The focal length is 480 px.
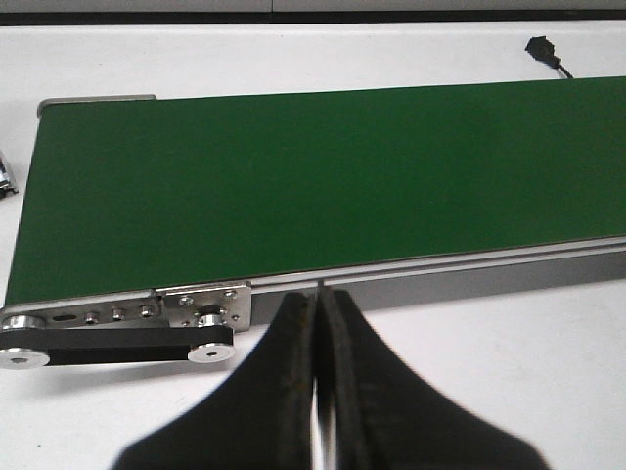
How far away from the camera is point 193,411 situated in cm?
6.8

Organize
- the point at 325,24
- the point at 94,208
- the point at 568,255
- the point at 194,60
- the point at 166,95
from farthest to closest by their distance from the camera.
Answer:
the point at 325,24
the point at 194,60
the point at 166,95
the point at 568,255
the point at 94,208

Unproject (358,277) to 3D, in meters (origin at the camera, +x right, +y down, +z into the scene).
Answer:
(0.028, 0.040, 0.295)

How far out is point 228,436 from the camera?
6.2 centimetres

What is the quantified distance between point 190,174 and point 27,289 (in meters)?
0.11

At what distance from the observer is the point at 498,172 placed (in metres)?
0.34

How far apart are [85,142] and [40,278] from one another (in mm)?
101

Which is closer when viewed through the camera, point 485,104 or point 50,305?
point 50,305

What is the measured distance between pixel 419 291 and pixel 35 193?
26.6 cm

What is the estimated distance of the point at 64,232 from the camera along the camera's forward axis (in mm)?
282

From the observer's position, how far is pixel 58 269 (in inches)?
10.55

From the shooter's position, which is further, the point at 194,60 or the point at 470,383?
the point at 194,60

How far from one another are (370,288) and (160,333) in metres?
0.15

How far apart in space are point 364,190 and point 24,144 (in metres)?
0.29

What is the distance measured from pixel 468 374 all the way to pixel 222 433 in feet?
0.98

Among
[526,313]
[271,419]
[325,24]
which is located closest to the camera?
[271,419]

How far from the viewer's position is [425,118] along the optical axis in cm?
36.5

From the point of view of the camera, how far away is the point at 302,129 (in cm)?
34.7

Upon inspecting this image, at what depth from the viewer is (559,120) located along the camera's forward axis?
37.7cm

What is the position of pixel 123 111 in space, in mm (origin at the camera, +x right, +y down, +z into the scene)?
(-134, -72, 339)

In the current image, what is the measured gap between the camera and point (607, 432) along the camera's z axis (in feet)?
1.03

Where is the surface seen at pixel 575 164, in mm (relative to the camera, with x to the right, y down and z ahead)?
(190, -35, 351)
